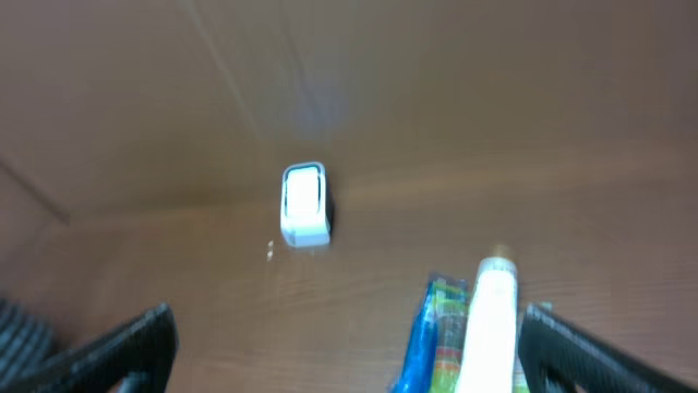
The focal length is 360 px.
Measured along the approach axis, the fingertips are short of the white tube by 242 millimetres.
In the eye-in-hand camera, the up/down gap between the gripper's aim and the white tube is 254 millimetres down.
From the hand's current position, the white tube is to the right.
